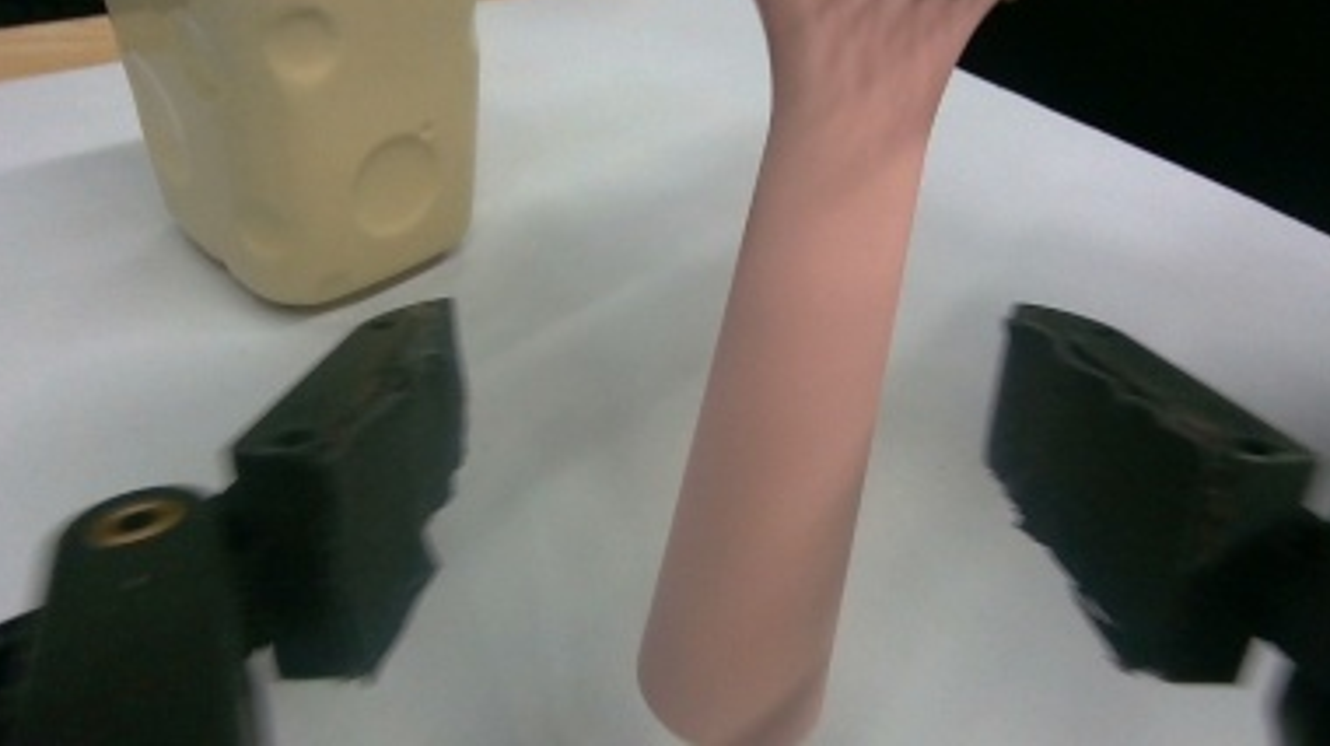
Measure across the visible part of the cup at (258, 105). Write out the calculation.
Actual span ≈ 9.6 cm
Edge pixels: (138, 105), (474, 105)
Span in the image = 474 − 138 = 336 px
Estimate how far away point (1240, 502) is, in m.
0.066
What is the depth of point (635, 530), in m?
0.205
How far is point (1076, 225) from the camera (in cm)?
38.3
